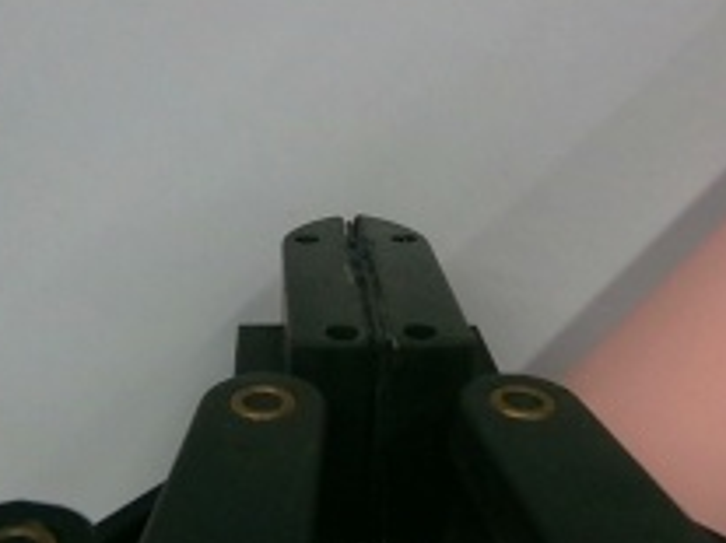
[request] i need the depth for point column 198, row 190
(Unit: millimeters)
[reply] 126 millimeters.
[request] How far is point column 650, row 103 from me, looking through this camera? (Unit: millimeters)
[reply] It's roughly 122 millimeters from the lens.
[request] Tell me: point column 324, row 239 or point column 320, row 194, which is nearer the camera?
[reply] The nearer one is point column 324, row 239.
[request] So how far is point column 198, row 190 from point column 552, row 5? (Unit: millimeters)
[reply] The distance is about 67 millimeters.
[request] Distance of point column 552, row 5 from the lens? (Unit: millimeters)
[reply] 132 millimeters, roughly.
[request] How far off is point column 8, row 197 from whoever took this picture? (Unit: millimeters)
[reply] Roughly 131 millimeters from the viewpoint.
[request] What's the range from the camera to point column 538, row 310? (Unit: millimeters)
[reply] About 111 millimeters from the camera.
